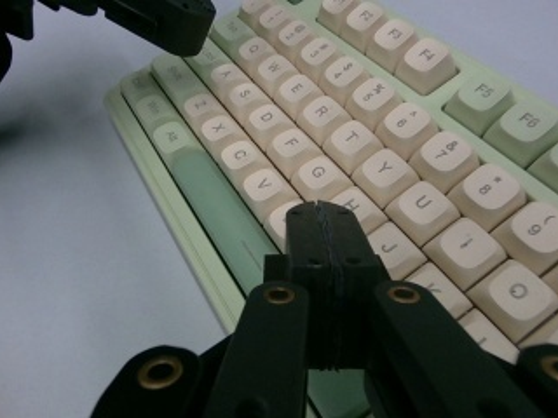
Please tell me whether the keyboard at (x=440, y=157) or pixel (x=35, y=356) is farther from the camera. pixel (x=35, y=356)
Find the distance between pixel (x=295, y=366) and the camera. 2.0 inches
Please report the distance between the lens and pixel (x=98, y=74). 10.0 inches
